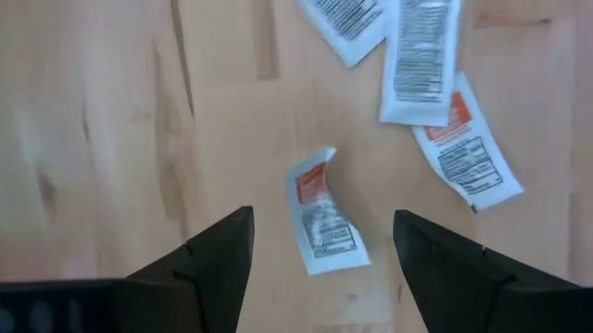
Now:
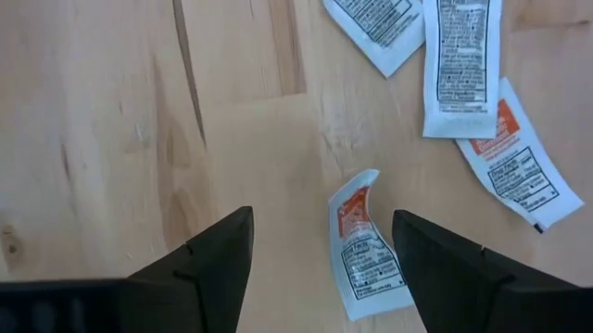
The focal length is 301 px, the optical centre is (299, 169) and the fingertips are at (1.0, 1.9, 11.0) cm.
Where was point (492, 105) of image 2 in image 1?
[446, 97]
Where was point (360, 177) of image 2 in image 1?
[319, 153]
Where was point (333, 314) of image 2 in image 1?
[295, 269]
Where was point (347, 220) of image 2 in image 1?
[307, 189]
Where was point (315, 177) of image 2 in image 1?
[282, 150]
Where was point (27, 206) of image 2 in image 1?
[58, 161]
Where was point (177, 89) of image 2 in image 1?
[173, 72]
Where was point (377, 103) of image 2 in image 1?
[340, 89]
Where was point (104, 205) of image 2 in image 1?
[114, 164]
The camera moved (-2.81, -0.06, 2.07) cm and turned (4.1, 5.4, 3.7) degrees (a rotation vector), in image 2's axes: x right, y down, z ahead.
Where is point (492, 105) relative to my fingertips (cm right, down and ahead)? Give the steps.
Same point in image 1: (446, 97)
Lens distortion: small
With the camera's turn undone = (446, 97) rotated by (-4.1, -5.4, -3.7) degrees = (407, 114)
Shift in x = 407 - 492 = -85 px
Pixels from centre = 407 - 299 = 108 px
Depth = (focal length * move right - pixels from centre * move ahead) / shift = (301 * (-2.81) - 108 * 2.07) / (-85) = (-845.81 - 223.56) / (-85) = -1069.37 / (-85) = 12.6 cm
Right of the camera = (x - centre x) * depth / focal length = (492 - 299) * 12.6 / 301 = 8.1 cm
Down from the camera = (y - centre y) * depth / focal length = (105 - 169) * 12.6 / 301 = -2.7 cm
From the fingertips = (right, down, depth) - fingertips = (8.1, -2.7, 12.6) - (1.0, 1.9, 11.0) = (7.1, -4.6, 1.6) cm
Between the fingers? no
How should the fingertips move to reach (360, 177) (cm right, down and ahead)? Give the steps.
Same point in image 1: (319, 153)
Lens distortion: small
With the camera's turn undone = (319, 153) rotated by (-4.1, -5.4, -3.7) degrees = (290, 174)
Shift in x = 290 - 360 = -70 px
Pixels from centre = 290 - 299 = -9 px
Depth = (focal length * move right - pixels from centre * move ahead) / shift = (301 * (-2.81) - (-9) * 2.07) / (-70) = (-845.81 - (-18.63)) / (-70) = -827.18 / (-70) = 11.8 cm
Right of the camera = (x - centre x) * depth / focal length = (360 - 299) * 11.8 / 301 = 2.4 cm
Down from the camera = (y - centre y) * depth / focal length = (177 - 169) * 11.8 / 301 = 0.3 cm
From the fingertips = (right, down, depth) - fingertips = (2.4, 0.3, 11.8) - (1.0, 1.9, 11.0) = (1.4, -1.6, 0.8) cm
Between the fingers? maybe
